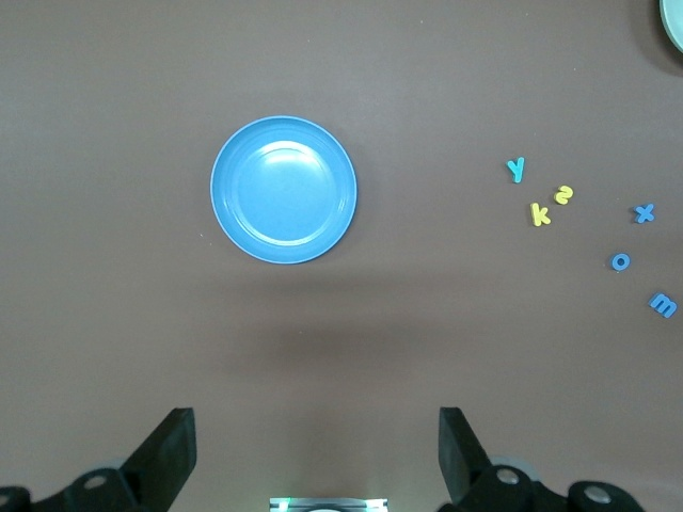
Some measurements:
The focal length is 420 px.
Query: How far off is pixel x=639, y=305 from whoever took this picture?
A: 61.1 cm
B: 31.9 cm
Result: A
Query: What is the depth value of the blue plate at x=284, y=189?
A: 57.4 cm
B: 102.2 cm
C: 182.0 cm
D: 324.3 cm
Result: A
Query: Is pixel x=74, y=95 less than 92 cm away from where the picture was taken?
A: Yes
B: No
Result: A
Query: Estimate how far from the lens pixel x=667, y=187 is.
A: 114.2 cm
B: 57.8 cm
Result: B
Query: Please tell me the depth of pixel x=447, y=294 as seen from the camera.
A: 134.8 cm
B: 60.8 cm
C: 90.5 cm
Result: B
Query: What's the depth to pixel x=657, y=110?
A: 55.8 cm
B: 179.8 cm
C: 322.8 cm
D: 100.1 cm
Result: A
